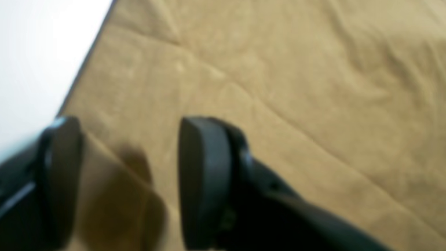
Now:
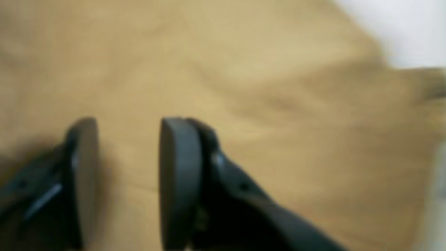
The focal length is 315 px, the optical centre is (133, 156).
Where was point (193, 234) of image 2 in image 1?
on the gripper
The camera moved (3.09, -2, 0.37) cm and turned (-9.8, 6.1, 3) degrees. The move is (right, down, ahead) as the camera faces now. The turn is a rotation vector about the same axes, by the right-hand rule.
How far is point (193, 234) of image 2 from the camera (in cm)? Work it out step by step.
In image 1: it moves with the camera, so can't triangulate
Depth ~ 9.9 cm
